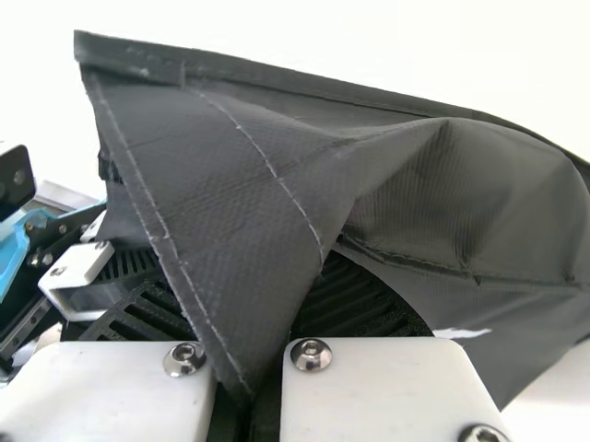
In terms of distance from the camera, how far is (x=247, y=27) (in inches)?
21.52

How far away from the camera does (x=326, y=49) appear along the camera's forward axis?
549mm

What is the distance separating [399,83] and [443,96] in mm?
73

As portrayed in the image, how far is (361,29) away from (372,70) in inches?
3.07

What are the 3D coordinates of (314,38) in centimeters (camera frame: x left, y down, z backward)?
(-2.9, -27.2, -53.8)

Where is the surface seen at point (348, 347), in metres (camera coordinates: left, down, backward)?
(-0.010, 0.024, -0.068)

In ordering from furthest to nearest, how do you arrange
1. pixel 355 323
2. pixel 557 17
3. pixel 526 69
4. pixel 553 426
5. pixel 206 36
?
pixel 206 36 > pixel 526 69 > pixel 557 17 > pixel 553 426 > pixel 355 323

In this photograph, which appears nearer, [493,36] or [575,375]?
[575,375]

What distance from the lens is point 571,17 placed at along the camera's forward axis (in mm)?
401

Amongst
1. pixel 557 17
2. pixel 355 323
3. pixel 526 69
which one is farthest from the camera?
pixel 526 69

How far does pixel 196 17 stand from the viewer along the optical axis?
1.771 feet

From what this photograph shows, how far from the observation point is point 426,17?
1.484ft

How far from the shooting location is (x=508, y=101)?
1.737 feet

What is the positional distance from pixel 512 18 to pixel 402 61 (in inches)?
5.79

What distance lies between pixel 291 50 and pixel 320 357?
0.575 m

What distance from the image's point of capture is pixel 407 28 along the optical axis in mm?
475

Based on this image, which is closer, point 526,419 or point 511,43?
point 526,419

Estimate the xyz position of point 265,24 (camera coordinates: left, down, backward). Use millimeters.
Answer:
(44, -294, -538)

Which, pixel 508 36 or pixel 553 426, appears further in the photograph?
pixel 508 36

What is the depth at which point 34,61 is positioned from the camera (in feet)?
1.921

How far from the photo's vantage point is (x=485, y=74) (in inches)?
20.05

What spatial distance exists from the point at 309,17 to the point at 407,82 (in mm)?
182

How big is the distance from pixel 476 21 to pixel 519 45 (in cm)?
6.6
